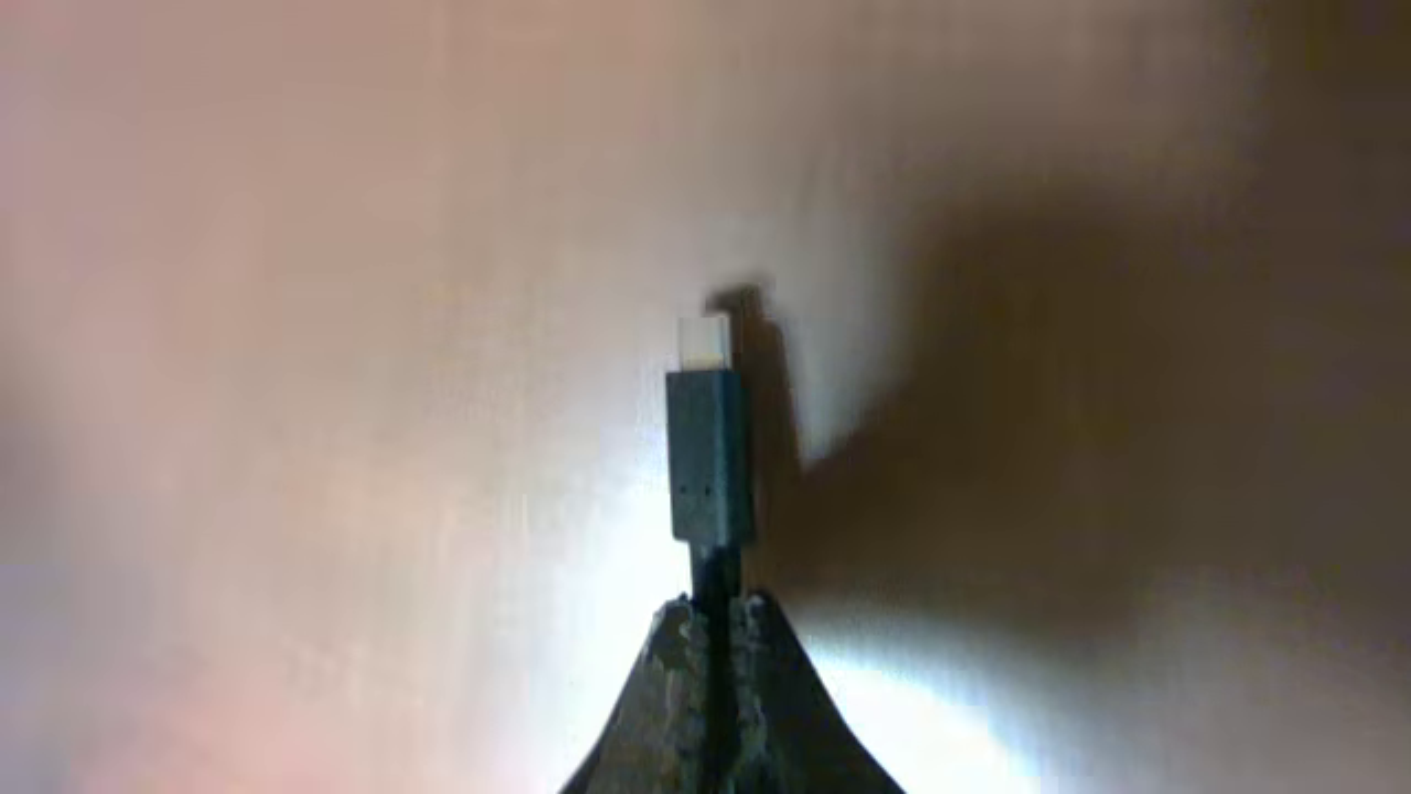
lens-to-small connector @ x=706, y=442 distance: 9.3 cm
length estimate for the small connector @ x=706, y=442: 3.1 cm
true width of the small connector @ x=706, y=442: 1.1 cm
